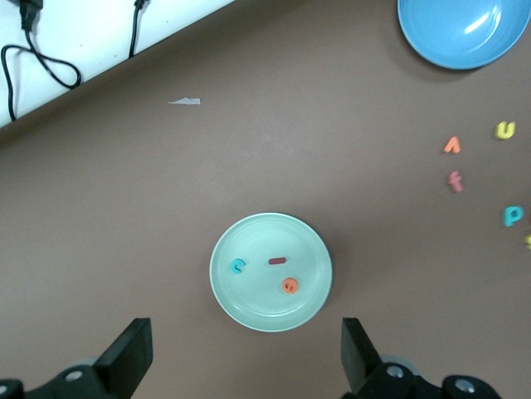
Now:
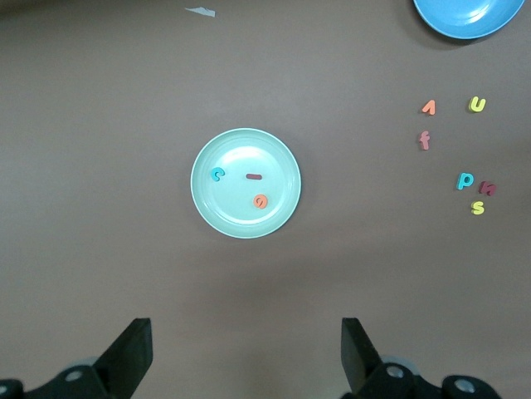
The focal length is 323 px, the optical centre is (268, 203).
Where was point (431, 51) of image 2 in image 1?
[439, 86]
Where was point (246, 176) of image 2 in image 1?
[269, 262]
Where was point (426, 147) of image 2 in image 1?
[459, 188]
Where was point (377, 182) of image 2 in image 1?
[413, 238]
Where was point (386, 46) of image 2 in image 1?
[389, 92]
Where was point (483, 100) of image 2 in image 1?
[511, 124]
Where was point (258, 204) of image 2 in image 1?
[288, 290]
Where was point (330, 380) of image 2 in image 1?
out of view
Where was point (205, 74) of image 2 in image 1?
[203, 164]
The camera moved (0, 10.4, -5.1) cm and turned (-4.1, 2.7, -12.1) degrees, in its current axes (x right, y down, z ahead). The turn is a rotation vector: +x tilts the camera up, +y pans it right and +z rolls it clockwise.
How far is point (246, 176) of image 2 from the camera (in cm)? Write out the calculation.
Same point in image 1: (269, 262)
Lens distortion: small
With the camera's turn undone = (269, 262) rotated by (4.1, -2.7, 12.1) degrees = (244, 236)
Parallax in y = 236 - 176 = 60 px
Pixels from centre = 236 - 203 = 33 px
Depth = (focal length * move down - pixels from centre * move ahead) / parallax = (323 * 10.4 - 33 * (-5.1)) / 60 = (3359.2 - (-168.3)) / 60 = 3527.5 / 60 = 58.8 cm
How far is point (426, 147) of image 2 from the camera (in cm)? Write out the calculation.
Same point in image 1: (459, 188)
Lens distortion: small
With the camera's turn undone = (459, 188) rotated by (4.1, -2.7, 12.1) degrees = (441, 204)
Parallax in y = 204 - 147 = 57 px
Pixels from centre = 204 - 203 = 1 px
Depth = (focal length * move down - pixels from centre * move ahead) / parallax = (323 * 10.4 - 1 * (-5.1)) / 57 = (3359.2 - (-5.1)) / 57 = 3364.3 / 57 = 59.0 cm
